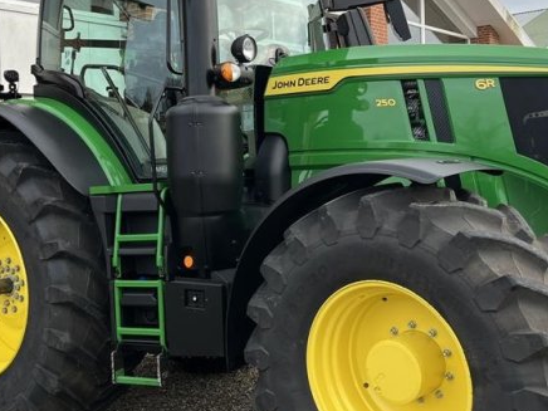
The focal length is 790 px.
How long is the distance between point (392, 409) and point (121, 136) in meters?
1.85

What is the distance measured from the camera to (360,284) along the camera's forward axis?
108 inches

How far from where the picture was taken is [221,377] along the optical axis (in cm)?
467

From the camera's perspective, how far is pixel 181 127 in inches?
129

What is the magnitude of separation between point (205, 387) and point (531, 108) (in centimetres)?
243

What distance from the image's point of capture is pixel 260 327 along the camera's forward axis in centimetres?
292

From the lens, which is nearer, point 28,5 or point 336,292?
point 336,292

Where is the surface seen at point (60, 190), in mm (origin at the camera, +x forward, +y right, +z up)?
(3749, -1018, 73)

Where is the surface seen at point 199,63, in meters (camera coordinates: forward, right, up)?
(3.36, -0.32, 0.61)

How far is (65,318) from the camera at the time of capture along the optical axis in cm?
353

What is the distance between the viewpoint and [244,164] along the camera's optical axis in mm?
3571

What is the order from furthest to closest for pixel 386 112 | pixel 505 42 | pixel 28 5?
1. pixel 505 42
2. pixel 28 5
3. pixel 386 112

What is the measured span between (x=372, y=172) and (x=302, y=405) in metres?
0.87

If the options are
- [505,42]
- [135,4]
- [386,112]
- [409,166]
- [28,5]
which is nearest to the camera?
[409,166]

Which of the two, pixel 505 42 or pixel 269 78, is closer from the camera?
pixel 269 78

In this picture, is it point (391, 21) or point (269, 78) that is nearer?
point (269, 78)

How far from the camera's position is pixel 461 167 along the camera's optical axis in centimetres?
276

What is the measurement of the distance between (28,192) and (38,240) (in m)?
0.24

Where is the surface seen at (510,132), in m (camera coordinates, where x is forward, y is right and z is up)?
(3.11, 0.94, 0.29)

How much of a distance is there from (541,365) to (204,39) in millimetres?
1885

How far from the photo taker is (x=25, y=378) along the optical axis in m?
3.63

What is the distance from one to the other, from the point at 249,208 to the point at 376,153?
659 millimetres

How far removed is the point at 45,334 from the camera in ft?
11.6
